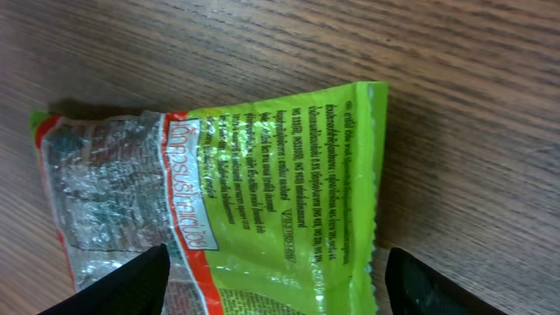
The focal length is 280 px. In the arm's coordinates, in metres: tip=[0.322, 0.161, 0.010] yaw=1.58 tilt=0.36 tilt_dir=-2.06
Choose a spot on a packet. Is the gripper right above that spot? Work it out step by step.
Packet: pixel (240, 183)
Where the gripper would land: (277, 260)
Offset right in the image ≈ -0.012 m
Offset up in the image ≈ 0.027 m
Image right, in the arm's axes = (cos(yaw), sin(yaw)) = (cos(1.58), sin(1.58)) = (-0.009, 1.000)
Image up, in the arm's axes = (-sin(yaw), cos(yaw)) = (-1.000, -0.009)
Move = offset right × image right + offset up × image up = -0.012 × (-0.009, 1.000) + 0.027 × (-1.000, -0.009) = (-0.027, -0.012) m
Target = tip + move = (0.322, 0.161) + (-0.027, -0.012) = (0.295, 0.149) m
Length of the move = √((-0.027)² + (-0.012)²) = 0.030 m
Lined up (within 0.02 m)? 0.030 ≥ 0.02, so no
